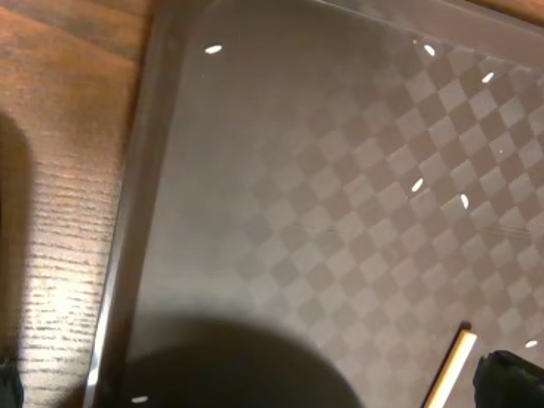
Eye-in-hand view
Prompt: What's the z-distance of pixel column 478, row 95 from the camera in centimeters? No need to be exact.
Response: 24 cm

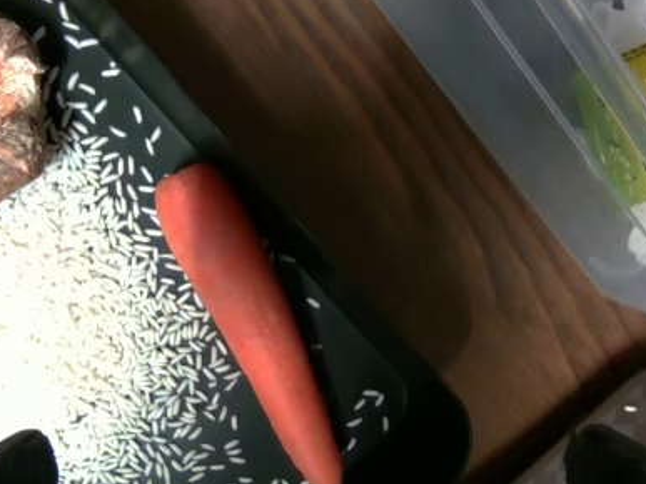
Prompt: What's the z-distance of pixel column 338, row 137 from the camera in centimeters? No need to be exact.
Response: 22 cm

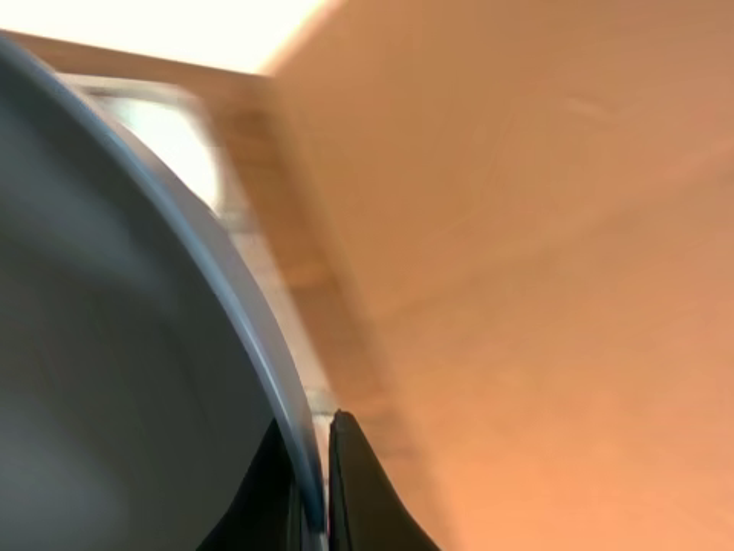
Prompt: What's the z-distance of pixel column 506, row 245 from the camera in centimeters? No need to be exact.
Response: 58 cm

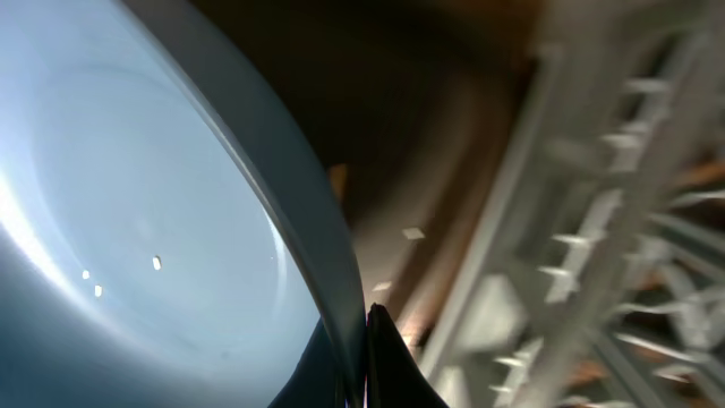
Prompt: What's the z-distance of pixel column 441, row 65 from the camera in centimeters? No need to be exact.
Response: 16 cm

